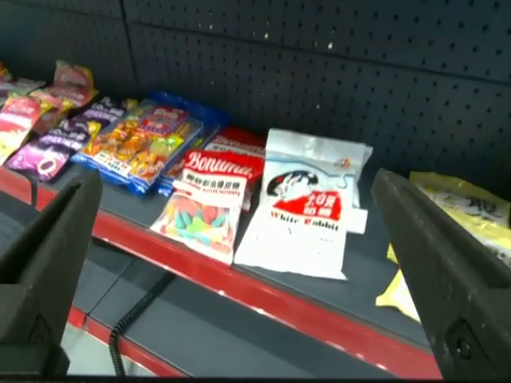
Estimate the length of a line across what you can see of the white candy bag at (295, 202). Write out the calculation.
True span ≈ 13.7 cm
Endpoints: (260, 197), (361, 214)
Apparent span = √((361 - 260)² + (214 - 197)²) = 102 px
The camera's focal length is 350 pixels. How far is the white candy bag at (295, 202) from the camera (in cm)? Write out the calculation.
Depth = focal length × true span / apparent span = 350 × 13.7 / 102 = 47.0 cm
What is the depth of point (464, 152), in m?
0.527
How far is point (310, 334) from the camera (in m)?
0.451
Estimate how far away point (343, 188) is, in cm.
49.2
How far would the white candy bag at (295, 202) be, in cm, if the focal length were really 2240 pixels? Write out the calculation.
Depth = focal length × true span / apparent span = 2240 × 13.7 / 102 = 300.9 cm
